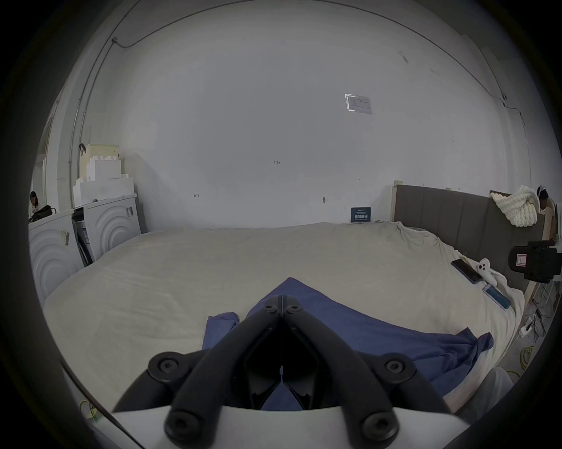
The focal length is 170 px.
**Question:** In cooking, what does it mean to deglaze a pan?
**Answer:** Adding liquid to loosen the browned bits

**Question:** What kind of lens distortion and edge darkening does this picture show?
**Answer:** It has a wide fisheye look, with curved lines and black corners.

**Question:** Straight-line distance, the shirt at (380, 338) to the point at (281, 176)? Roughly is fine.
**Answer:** About 43 inches apart.

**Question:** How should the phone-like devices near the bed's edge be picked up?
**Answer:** Gently, by their edges, without pressing the screens

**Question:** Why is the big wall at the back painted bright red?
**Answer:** It isn't red; the back wall is a plain whitish grey.

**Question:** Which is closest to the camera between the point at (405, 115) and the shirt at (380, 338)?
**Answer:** The shirt at (380, 338) is closer.

